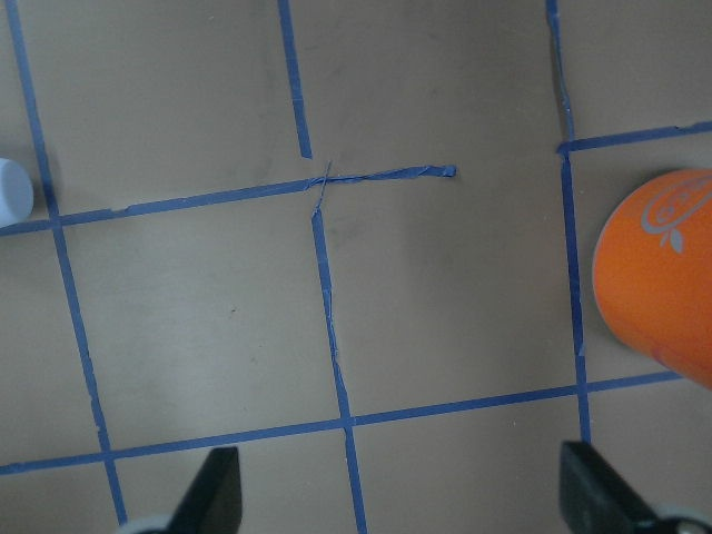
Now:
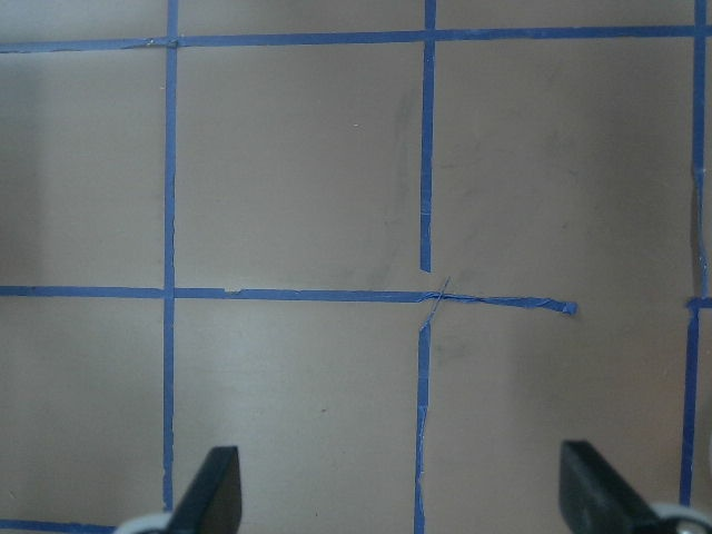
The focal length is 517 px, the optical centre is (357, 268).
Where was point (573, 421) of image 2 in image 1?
[468, 278]
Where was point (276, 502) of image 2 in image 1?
[205, 405]
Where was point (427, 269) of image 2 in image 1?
[308, 156]
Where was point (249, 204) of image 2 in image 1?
[118, 117]
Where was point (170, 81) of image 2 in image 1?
[8, 0]
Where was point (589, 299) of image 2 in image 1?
[466, 160]
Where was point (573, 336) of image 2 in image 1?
[456, 198]
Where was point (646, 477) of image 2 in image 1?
[541, 318]
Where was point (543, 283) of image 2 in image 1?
[421, 151]
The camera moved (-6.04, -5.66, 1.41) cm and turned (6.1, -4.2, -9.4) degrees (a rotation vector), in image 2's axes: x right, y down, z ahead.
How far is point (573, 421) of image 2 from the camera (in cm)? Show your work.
In image 1: (468, 278)
Lens distortion: small
With the camera's turn undone = (468, 278) rotated by (-6.1, 4.2, 9.4) degrees = (502, 356)
Parallax in x = 502 - 573 = -71 px
Pixels from centre = 502 - 357 = 145 px
Depth = (focal length · move right - pixels from centre · move ahead) / parallax = (517 · (-6.04) - 145 · 1.41) / (-71) = (-3122.68 - 204.45) / (-71) = -3327.13 / (-71) = 46.9 cm
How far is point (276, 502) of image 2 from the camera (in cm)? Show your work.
In image 1: (205, 405)
Lens distortion: small
With the camera's turn undone = (205, 405) rotated by (-6.1, 4.2, 9.4) degrees = (216, 438)
Parallax in y = 438 - 502 = -64 px
Pixels from centre = 438 - 268 = 170 px
Depth = (focal length · move down - pixels from centre · move ahead) / parallax = (517 · (-5.66) - 170 · 1.41) / (-64) = (-2926.22 - 239.7) / (-64) = -3165.92 / (-64) = 49.5 cm
